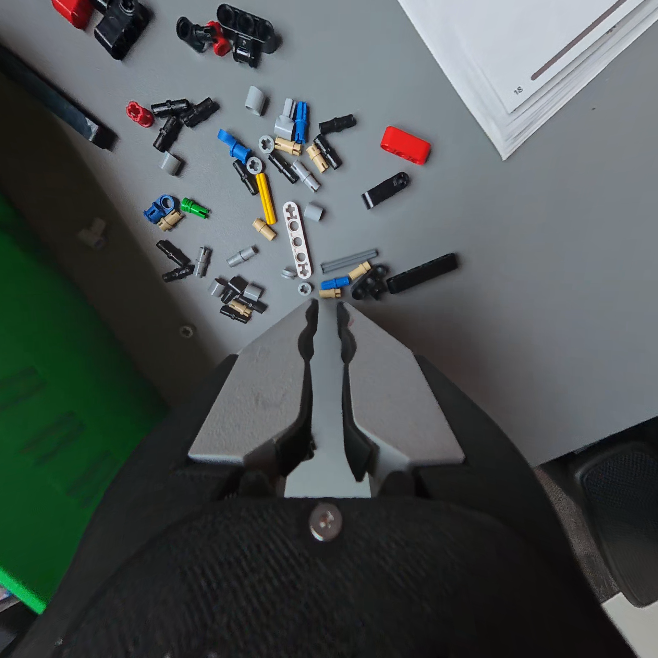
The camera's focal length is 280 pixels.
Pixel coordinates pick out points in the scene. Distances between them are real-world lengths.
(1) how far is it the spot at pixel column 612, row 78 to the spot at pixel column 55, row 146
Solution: 26.4 centimetres
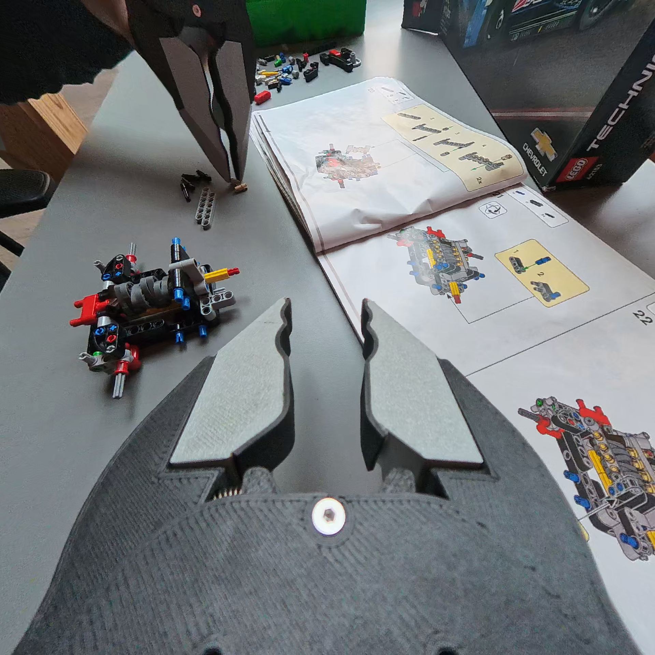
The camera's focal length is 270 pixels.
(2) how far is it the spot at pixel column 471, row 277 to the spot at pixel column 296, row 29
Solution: 52.2 centimetres
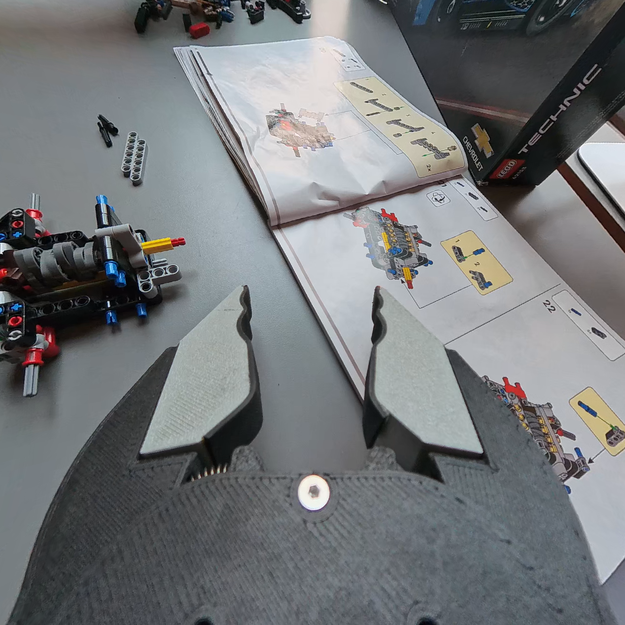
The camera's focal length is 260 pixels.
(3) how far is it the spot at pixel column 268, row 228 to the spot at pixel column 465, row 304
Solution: 15.6 centimetres
